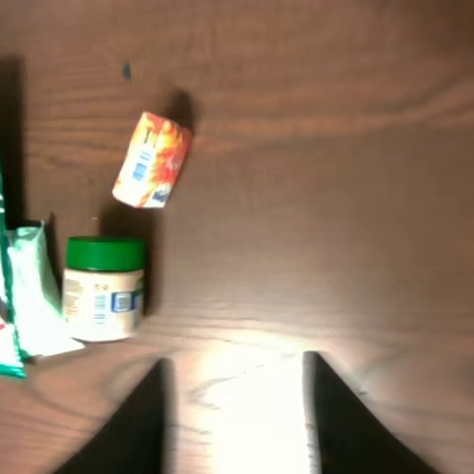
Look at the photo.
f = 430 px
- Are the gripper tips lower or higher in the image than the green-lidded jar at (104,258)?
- lower
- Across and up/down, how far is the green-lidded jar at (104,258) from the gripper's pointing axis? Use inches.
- left 4.1 inches, down 3.5 inches
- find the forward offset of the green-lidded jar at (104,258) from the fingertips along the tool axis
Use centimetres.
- 23.3 centimetres
